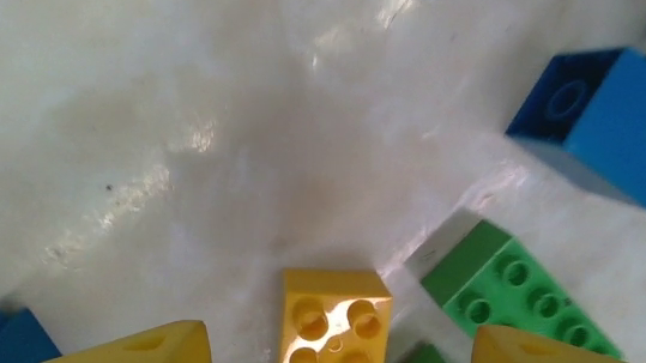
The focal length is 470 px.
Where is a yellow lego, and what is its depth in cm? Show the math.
Location: (336, 321)
Opposite edges: (281, 351), (383, 359)
Size in the image = √((383 − 281)² + (359 − 351)²) = 102 px
True size ≈ 3.1 cm
Distance = focal length × true size / size in the image = 470 × 3.1 / 102 = 14.3 cm
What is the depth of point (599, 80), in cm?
12.7
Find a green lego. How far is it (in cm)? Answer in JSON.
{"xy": [487, 282], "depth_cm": 14.5}
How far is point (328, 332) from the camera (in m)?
0.137
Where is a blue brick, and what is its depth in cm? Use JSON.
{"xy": [604, 118], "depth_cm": 12.7}
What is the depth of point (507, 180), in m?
0.159
